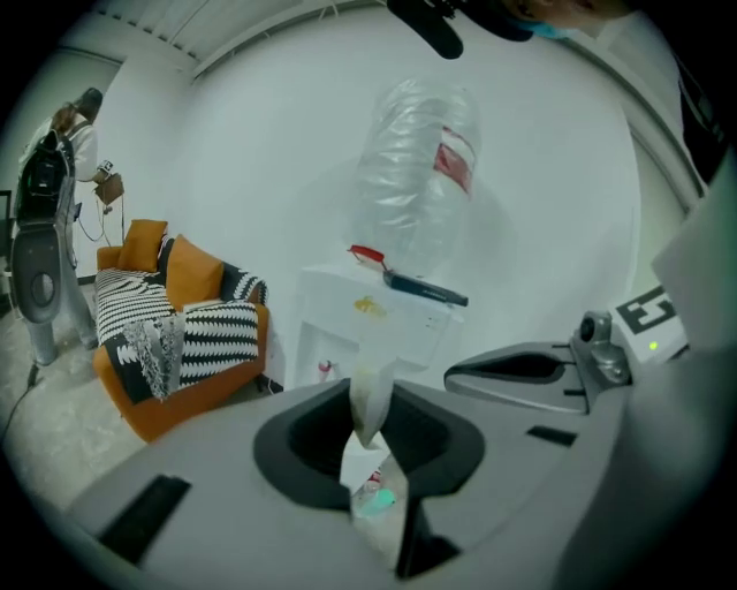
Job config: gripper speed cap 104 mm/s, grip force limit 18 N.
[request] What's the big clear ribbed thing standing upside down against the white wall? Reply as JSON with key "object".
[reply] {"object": "large plastic water bottle"}
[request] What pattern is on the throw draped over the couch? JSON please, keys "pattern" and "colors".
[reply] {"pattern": "zigzag stripes", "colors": ["black", "white"]}
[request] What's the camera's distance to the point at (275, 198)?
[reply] About 65.9 cm.
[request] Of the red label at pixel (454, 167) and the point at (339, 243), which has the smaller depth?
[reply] The red label at pixel (454, 167).
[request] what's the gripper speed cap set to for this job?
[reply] The gripper speed cap is 104 mm/s.
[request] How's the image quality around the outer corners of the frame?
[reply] Dark fisheye vignetting
